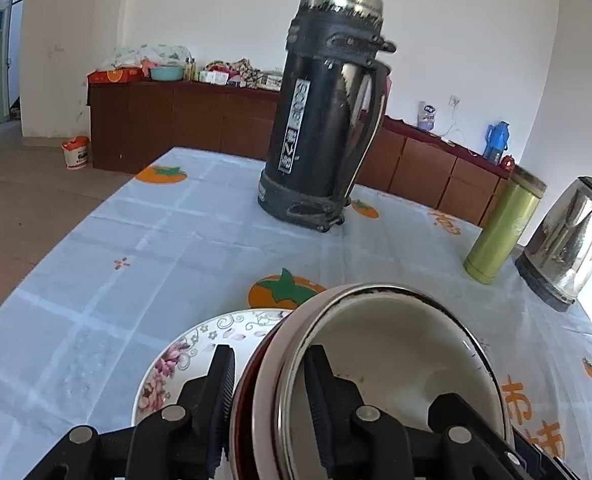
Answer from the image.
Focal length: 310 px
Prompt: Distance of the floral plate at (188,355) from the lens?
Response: 0.18 m.

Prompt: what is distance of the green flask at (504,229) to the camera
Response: 0.39 m.

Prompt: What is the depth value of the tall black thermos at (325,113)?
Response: 0.35 m.

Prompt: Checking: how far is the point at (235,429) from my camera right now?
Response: 0.07 m.

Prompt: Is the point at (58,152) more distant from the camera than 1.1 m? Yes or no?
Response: Yes.

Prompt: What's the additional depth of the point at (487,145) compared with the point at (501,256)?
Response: 1.78 m.

